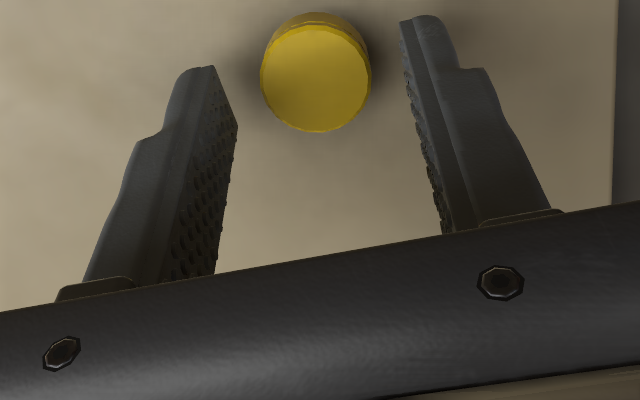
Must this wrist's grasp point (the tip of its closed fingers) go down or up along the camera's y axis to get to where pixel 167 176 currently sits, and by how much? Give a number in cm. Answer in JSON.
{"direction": "down", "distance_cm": 2.8}

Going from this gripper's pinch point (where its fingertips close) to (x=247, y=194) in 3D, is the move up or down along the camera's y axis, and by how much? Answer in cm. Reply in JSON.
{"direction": "down", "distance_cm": 3.0}

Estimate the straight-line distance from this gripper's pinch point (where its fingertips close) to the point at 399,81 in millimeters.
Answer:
29

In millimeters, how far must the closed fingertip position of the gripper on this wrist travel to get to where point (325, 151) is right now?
33

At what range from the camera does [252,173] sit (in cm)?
18.2

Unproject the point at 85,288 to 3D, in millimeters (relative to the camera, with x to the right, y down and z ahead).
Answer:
(-36, 14, 88)

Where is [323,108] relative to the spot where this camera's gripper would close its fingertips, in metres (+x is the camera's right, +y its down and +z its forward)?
(0.003, 0.008, 0.004)

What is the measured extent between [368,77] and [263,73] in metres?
0.03

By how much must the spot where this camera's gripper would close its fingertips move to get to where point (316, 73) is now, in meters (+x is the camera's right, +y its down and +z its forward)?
(0.001, -0.001, -0.001)

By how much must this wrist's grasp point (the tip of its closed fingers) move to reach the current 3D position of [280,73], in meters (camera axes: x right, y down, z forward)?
(-0.008, -0.001, -0.001)

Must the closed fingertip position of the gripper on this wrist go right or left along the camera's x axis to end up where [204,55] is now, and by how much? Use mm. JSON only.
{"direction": "left", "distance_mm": 31}

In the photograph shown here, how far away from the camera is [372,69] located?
16.3cm

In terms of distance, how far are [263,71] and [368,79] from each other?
0.090ft

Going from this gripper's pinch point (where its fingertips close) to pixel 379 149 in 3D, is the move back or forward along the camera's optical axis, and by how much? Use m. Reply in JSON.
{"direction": "forward", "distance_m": 0.027}

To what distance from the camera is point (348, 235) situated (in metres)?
0.19

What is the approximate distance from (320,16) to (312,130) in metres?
0.03

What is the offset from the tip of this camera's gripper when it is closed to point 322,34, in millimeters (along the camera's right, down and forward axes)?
(2, -9, -6)

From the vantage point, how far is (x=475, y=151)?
0.312ft

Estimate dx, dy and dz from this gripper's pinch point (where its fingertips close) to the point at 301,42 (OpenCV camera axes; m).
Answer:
(-0.003, -0.008, -0.005)

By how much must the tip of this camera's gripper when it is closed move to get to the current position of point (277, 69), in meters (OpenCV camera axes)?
(-0.009, -0.002, -0.001)
